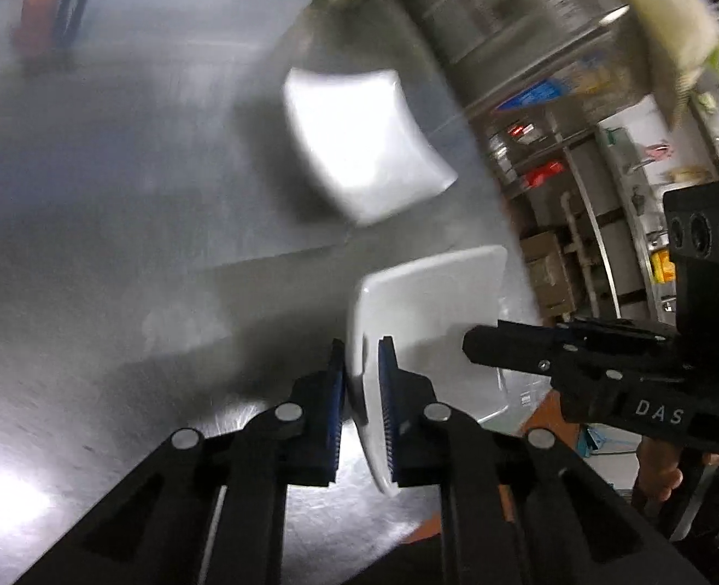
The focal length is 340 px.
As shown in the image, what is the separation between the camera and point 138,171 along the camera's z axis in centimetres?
13.3

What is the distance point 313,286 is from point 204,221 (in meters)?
0.067

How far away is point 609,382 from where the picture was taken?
114mm

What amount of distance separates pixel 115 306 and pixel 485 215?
0.304 m

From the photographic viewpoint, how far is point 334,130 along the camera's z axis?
0.172 metres

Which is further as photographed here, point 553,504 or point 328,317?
point 328,317

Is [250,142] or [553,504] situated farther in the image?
[250,142]

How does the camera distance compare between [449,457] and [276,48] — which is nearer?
[449,457]

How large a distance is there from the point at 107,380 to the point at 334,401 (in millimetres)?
103

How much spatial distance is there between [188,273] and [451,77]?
390 millimetres

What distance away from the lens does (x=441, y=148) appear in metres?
0.285

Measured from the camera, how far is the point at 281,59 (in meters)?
0.199

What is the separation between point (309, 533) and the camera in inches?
5.62

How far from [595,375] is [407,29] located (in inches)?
17.00

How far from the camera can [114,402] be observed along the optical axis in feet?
0.359

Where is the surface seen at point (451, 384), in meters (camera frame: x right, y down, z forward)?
(0.047, 0.047, 0.162)

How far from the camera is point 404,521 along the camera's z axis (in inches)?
6.95

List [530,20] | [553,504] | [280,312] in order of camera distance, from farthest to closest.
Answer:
1. [530,20]
2. [280,312]
3. [553,504]

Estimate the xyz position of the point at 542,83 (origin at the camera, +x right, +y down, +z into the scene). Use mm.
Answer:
(213, -238, 288)

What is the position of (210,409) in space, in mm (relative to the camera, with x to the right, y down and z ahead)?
(-67, 54, 134)

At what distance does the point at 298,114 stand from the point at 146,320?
12.5 cm

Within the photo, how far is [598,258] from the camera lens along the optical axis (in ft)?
5.487

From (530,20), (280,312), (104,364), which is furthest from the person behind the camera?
(530,20)
